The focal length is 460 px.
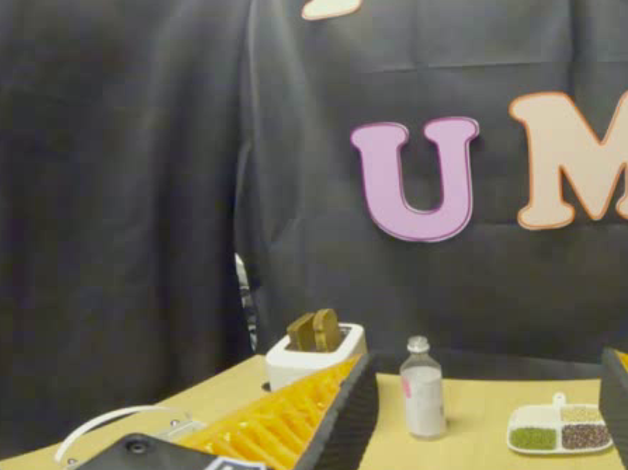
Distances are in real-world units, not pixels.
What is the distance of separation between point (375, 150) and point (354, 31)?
1.251 feet

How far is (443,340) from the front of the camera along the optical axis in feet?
3.39

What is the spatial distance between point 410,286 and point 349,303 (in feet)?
0.57

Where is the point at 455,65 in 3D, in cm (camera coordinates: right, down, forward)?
(31.3, -45.8, 97.4)

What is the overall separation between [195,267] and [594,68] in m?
1.11

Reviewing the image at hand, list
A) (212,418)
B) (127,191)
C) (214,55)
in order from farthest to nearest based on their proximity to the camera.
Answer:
(214,55)
(127,191)
(212,418)

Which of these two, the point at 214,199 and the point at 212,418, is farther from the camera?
the point at 214,199

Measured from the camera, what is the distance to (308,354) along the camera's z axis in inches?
27.73

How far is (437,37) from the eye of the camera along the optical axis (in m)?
0.99

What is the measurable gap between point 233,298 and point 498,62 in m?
0.97

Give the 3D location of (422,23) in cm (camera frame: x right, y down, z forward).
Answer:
(23.5, -60.2, 101.2)

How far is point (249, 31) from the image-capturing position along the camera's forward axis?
126.6 centimetres

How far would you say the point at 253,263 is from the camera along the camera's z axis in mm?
1289

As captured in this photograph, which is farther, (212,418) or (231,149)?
(231,149)

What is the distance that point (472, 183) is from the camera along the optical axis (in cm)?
97.1

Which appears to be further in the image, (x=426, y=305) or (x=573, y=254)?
(x=426, y=305)

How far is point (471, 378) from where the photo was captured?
1006 millimetres

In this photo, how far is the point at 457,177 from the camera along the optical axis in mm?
988

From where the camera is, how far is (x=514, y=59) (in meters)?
0.90

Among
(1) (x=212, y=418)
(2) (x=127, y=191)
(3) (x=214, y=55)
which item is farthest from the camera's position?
(3) (x=214, y=55)

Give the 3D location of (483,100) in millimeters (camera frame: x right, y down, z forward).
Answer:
(372, -351, 946)

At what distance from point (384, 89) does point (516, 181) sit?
1.375 ft

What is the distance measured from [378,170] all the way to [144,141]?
580 mm
